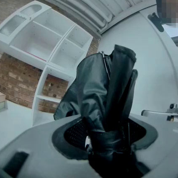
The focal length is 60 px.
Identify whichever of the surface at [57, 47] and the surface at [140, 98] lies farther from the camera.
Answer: The surface at [57, 47]
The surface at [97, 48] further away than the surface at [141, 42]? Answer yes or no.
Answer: Yes
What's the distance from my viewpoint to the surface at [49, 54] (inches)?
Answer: 25.8 inches
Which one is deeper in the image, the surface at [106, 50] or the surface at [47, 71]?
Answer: The surface at [106, 50]
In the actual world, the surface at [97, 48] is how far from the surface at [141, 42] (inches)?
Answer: 36.7 inches
